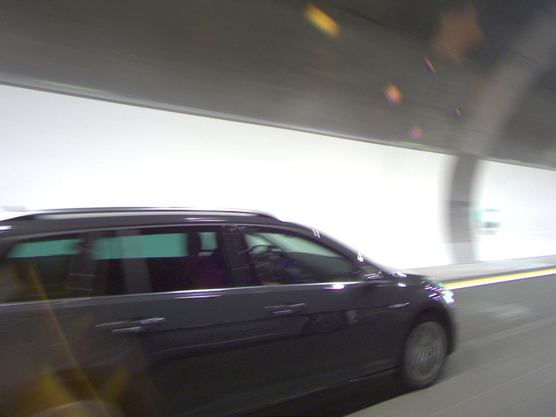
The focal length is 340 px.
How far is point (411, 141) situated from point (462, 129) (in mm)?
1747

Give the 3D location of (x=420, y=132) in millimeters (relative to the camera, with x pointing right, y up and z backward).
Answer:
(3673, 1890, -8704)

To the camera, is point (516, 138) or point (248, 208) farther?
point (516, 138)

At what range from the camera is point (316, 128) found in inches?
289

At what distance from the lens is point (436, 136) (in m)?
8.98

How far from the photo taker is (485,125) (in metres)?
9.65

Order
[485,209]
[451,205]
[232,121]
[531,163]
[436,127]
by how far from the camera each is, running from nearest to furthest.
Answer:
[232,121], [436,127], [451,205], [485,209], [531,163]

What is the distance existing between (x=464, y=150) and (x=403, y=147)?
2.41 m

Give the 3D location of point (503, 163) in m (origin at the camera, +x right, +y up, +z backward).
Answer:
(7.28, 1.39, -10.81)

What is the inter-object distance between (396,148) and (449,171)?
231 cm

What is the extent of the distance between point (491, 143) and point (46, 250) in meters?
11.3

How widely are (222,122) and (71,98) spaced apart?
2.34 meters

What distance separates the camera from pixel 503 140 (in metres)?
10.3

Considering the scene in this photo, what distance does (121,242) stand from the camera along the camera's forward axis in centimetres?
191

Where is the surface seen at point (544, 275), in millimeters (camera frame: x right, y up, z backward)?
(6424, -1554, -8017)

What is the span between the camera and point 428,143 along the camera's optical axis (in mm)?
8925

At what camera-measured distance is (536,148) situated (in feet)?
37.0

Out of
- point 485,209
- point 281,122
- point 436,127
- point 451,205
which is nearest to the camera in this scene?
point 281,122

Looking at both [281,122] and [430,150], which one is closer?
[281,122]

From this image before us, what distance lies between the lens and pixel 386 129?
817cm

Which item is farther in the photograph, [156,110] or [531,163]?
[531,163]

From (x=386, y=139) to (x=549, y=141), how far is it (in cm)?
739

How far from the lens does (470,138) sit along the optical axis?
960 cm
